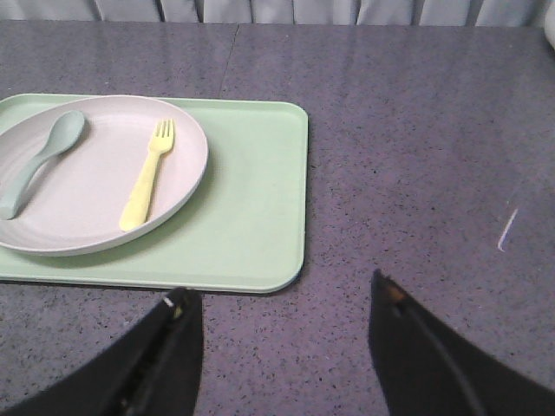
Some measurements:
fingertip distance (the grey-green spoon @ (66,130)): 42.7 cm
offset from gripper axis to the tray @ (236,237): left: 3.9 cm, down: 9.4 cm
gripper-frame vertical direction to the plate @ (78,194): down
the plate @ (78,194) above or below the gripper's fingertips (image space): above
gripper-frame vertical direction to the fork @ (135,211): down
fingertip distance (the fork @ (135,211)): 30.6 cm
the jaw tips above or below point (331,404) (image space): above
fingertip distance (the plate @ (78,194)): 35.5 cm
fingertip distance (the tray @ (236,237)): 26.2 cm
